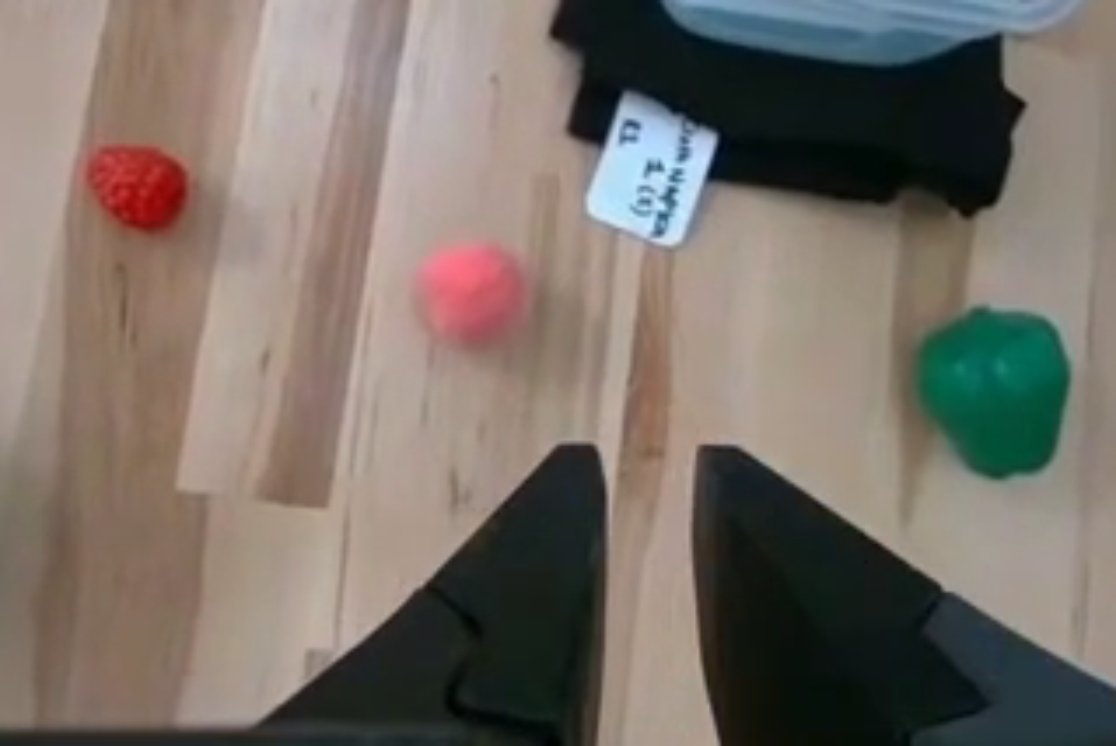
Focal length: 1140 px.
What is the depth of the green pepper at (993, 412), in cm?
37.8
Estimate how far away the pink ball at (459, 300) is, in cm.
33.6
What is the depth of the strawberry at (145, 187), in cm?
31.4
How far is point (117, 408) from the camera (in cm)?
32.4
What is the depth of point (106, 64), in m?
0.335
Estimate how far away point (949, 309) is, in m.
0.406
